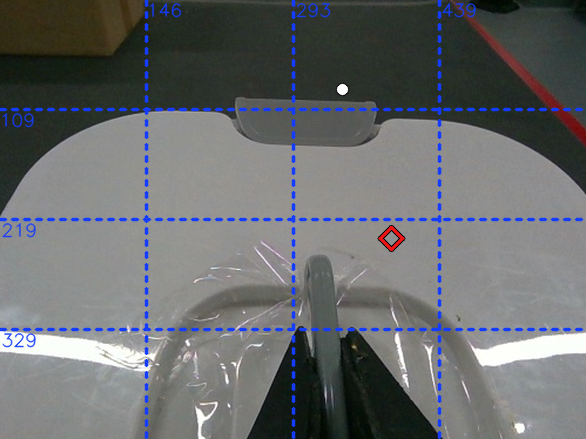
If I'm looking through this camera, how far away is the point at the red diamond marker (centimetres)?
About 16.5 centimeters

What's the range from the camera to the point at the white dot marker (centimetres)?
About 86.3 centimeters

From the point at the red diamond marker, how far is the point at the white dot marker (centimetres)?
About 74.0 centimeters

